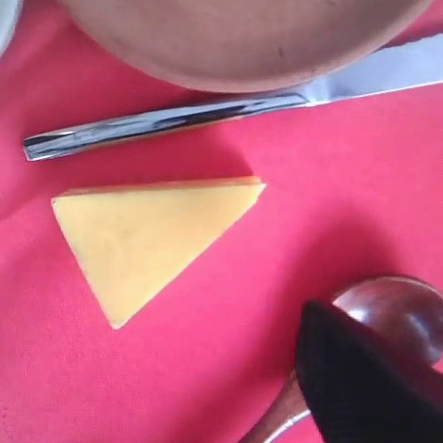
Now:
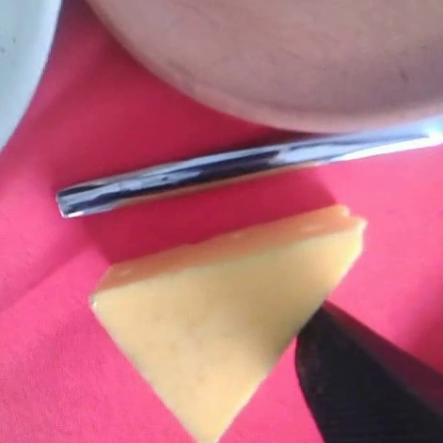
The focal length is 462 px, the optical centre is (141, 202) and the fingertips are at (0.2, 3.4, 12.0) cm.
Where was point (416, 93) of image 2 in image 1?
[288, 65]
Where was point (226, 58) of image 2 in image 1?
[153, 35]
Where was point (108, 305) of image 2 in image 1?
[67, 209]
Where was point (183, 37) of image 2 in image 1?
[122, 18]
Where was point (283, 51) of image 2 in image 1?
[195, 31]
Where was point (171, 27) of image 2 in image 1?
[113, 11]
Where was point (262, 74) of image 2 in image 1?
[179, 48]
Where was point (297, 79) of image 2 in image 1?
[204, 52]
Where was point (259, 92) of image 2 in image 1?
[176, 61]
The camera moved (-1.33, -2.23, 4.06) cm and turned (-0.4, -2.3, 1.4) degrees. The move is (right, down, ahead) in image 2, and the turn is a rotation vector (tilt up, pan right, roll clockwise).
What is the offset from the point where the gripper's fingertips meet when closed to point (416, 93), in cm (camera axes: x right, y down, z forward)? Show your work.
In image 1: (288, 65)
Lens distortion: small
With the camera's turn undone = (288, 65) rotated by (0.4, 2.3, -1.4) degrees = (306, 56)
Shift in x = 306 - 416 = -110 px
Pixels from centre = 306 - 141 = 165 px
Depth = (focal length · move right - pixels from centre · move ahead) / shift = (462 · (-1.33) - 165 · 4.06) / (-110) = (-614.46 - 669.9) / (-110) = -1284.36 / (-110) = 11.7 cm
Right of the camera = (x - centre x) · depth / focal length = (416 - 141) · 11.7 / 462 = 7.0 cm
Down from the camera = (y - centre y) · depth / focal length = (93 - 202) · 11.7 / 462 = -2.8 cm
Offset = (right, down, depth) - fingertips = (7.0, -2.8, 11.7) - (0.2, 3.4, 12.0) = (6.8, -6.2, -0.3) cm
Would closing now pinch that exact spot? no
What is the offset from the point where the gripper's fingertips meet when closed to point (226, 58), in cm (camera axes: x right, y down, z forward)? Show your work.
In image 1: (153, 35)
Lens distortion: small
With the camera's turn undone = (153, 35) rotated by (0.4, 2.3, -1.4) degrees = (167, 31)
Shift in x = 167 - 226 = -59 px
Pixels from centre = 167 - 141 = 26 px
Depth = (focal length · move right - pixels from centre · move ahead) / shift = (462 · (-1.33) - 26 · 4.06) / (-59) = (-614.46 - 105.56) / (-59) = -720.02 / (-59) = 12.2 cm
Right of the camera = (x - centre x) · depth / focal length = (226 - 141) · 12.2 / 462 = 2.2 cm
Down from the camera = (y - centre y) · depth / focal length = (58 - 202) · 12.2 / 462 = -3.8 cm
Offset = (right, down, depth) - fingertips = (2.2, -3.8, 12.2) - (0.2, 3.4, 12.0) = (2.0, -7.2, 0.2) cm
Would closing now pinch that exact spot? no
